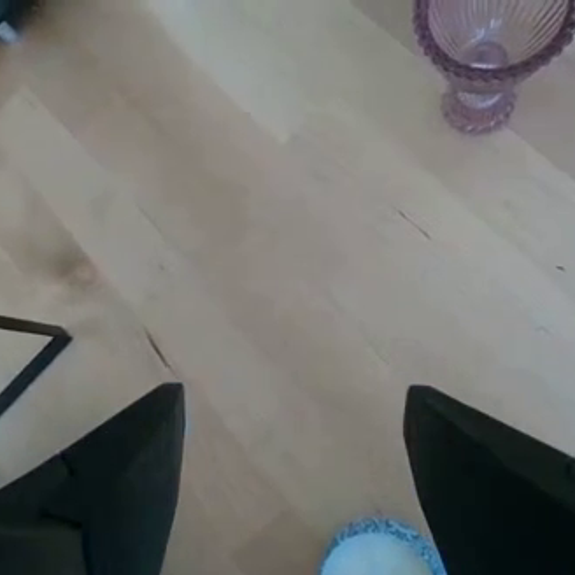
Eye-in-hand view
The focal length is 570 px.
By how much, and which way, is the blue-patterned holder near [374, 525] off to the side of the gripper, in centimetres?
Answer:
About 5.1 centimetres right.
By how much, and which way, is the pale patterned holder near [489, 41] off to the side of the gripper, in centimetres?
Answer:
About 10.6 centimetres right.
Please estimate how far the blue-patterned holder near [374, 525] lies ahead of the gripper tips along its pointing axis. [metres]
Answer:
About 0.131 metres along the axis.
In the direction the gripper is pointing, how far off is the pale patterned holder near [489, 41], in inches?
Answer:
8.2 inches along the approach axis.
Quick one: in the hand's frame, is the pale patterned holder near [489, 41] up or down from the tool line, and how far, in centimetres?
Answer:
You'd move 8.4 centimetres up.
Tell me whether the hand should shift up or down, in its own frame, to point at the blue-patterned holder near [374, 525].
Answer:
Move the gripper down.
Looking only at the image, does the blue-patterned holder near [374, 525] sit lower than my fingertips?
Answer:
Yes.
